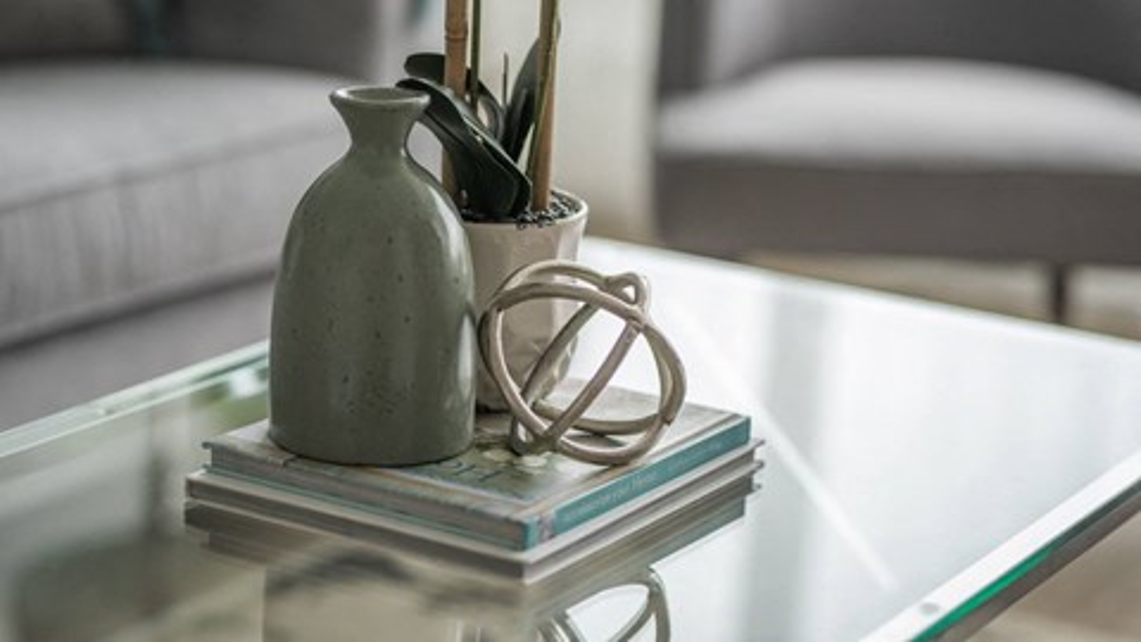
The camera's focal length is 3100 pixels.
### The grey speckled vase at <374, 303>: how wide?
(A) 0.05 meters
(B) 0.18 meters
(C) 0.08 meters
(D) 0.12 meters
D

### Compute the depth of the stack of book at <488, 491> in camera coordinates.
(A) 1.84 meters
(B) 1.31 meters
(C) 0.66 meters
(D) 0.93 meters
A

### Need depth of the grey speckled vase at <374, 303> from the camera.
(A) 1.85 meters
(B) 1.23 meters
(C) 2.78 meters
A

### the metal knot sculpture at <569, 419>, width
(A) 0.13 meters
(B) 0.27 meters
A

### Which would need a longer box to fit in, the white planter pot at <531, 315> or the grey speckled vase at <374, 303>?
(A) the white planter pot
(B) the grey speckled vase
B

### Actual length of the stack of book at <488, 491>, please.
(A) 0.18 meters
(B) 0.34 meters
B

